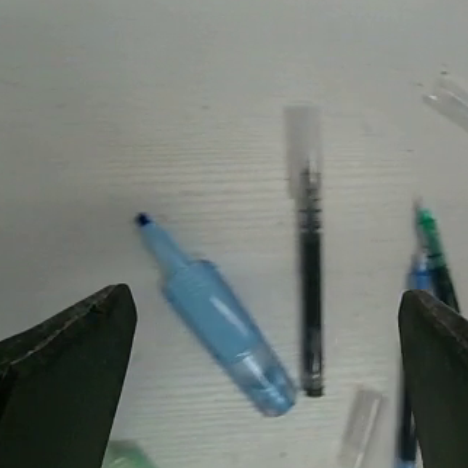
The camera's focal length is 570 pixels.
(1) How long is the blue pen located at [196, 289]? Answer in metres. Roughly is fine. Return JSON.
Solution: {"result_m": 0.11}
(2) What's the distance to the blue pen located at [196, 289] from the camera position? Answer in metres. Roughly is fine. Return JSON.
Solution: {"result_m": 0.26}
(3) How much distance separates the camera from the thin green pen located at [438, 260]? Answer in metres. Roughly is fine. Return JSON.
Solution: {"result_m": 0.29}
